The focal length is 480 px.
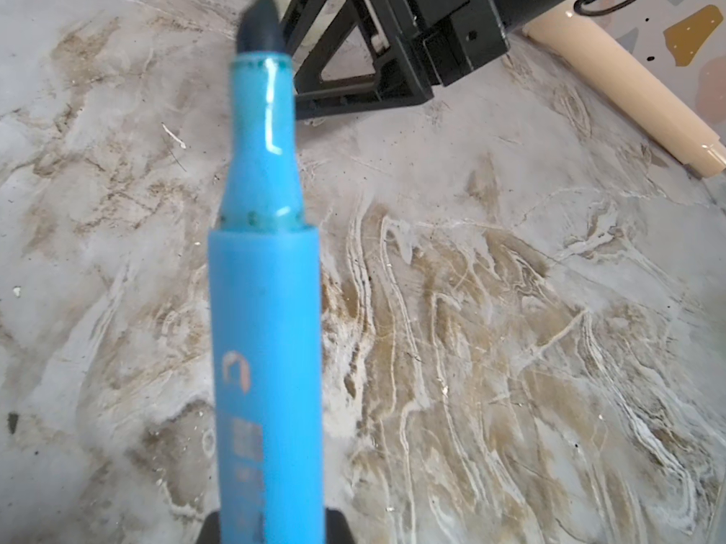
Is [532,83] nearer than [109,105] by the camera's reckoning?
No

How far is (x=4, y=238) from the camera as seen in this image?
6.92 inches

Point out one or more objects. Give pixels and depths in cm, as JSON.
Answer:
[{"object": "blue pen", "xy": [263, 337], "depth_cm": 5.8}]

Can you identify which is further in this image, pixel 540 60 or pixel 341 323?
pixel 540 60

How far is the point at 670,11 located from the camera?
57.4 cm

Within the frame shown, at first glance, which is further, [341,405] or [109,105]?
[109,105]

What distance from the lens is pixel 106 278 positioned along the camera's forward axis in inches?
7.39

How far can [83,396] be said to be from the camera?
0.531ft

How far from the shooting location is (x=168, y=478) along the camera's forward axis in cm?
16.3

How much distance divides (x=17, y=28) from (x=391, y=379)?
258 mm

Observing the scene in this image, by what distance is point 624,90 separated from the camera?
0.480 meters

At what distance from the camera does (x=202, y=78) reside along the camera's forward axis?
10.86 inches

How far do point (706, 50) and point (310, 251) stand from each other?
65.9cm

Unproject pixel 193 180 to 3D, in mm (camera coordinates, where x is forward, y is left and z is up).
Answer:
(234, 86, 43)

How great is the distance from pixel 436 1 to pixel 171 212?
138 millimetres

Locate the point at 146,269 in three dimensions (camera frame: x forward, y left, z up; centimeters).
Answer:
(19.8, 9.4, 0.1)

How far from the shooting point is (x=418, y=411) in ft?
0.738

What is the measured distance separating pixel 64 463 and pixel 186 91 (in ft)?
0.639
